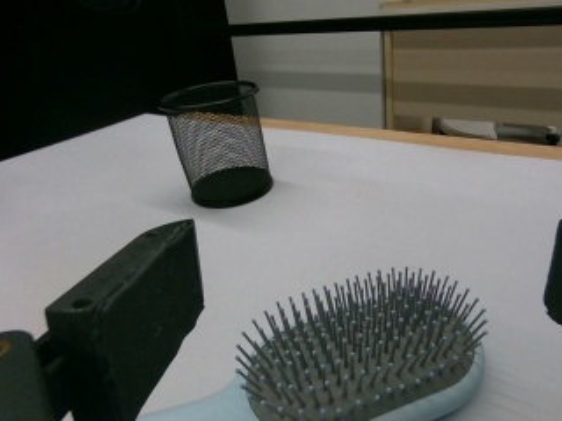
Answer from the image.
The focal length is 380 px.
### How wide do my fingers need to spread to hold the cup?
7.5cm

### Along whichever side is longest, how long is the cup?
12.2cm

